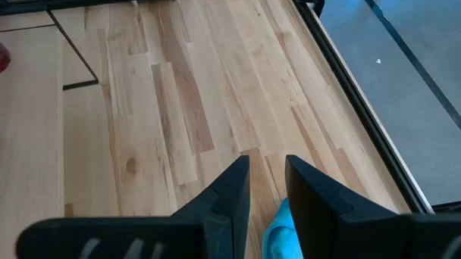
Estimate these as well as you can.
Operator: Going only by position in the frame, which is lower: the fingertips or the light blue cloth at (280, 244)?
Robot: The light blue cloth at (280, 244)
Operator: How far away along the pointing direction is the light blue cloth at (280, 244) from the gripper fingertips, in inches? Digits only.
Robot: 7.4
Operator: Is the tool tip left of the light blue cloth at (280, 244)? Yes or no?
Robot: Yes
